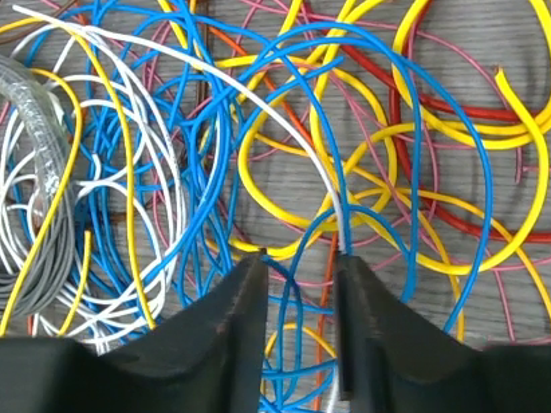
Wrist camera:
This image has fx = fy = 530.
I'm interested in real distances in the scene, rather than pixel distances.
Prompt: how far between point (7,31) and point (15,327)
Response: 5 inches

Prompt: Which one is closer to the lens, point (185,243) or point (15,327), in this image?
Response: point (185,243)

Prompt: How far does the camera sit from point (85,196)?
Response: 9 inches

